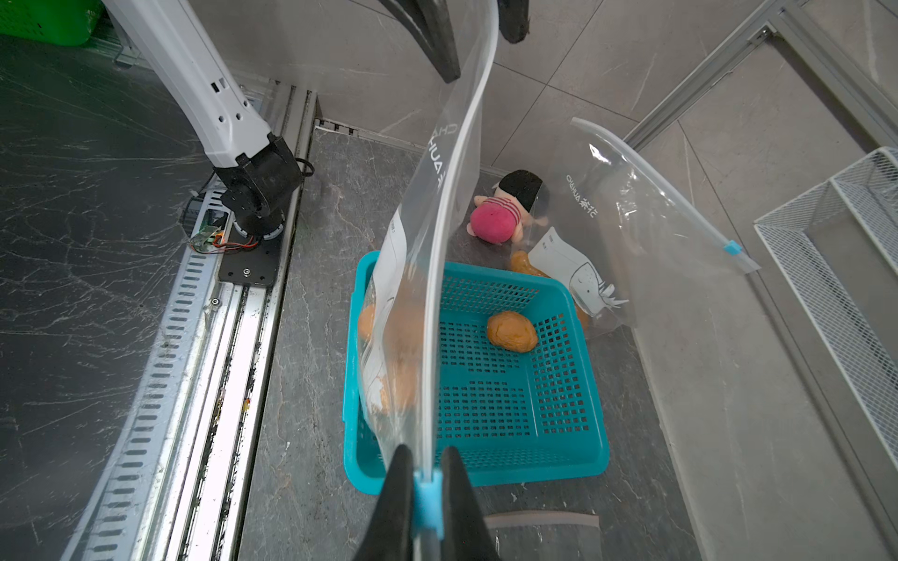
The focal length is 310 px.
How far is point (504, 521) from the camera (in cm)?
43.5
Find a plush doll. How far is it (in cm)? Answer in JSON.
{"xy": [500, 217], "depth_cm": 59.8}
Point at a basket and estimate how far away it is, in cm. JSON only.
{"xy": [519, 407], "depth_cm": 51.2}
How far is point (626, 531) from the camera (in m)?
0.494
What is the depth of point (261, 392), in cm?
40.3
